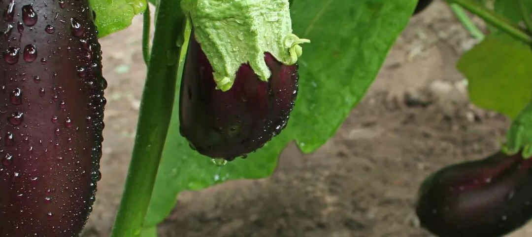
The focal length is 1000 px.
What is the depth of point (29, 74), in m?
0.421
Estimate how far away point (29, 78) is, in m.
0.422
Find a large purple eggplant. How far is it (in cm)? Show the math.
Position in the image: (233, 106)
Edges: (179, 112), (295, 98)
Span in pixels = √((295 - 179)² + (112 - 98)²) = 117 px
True span ≈ 5.5 cm
Depth = focal length · true span / span in pixels = 1000 · 5.5 / 117 = 47.0 cm
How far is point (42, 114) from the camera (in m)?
0.426
